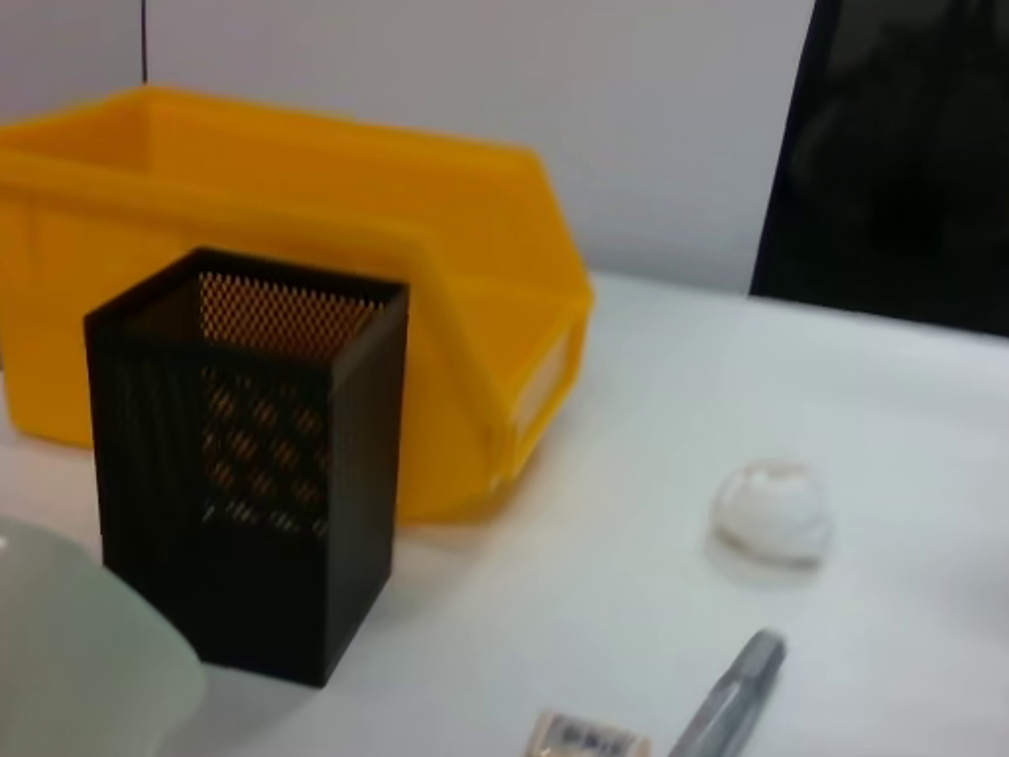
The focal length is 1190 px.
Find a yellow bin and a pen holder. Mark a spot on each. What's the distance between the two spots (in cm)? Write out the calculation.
Yellow bin: pixel (101, 191), depth ≈ 40.9 cm
Pen holder: pixel (246, 374), depth ≈ 31.4 cm
Gap across the image ≈ 9.6 cm
Depth gap = 40.9 - 31.4 = 9.5 cm
Total distance = √(gap across the image² + depth gap²) = √(9.6² + 9.5²) = 13.5 cm
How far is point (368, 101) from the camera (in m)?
0.757
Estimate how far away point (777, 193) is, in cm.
75.8
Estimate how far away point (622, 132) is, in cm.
74.0
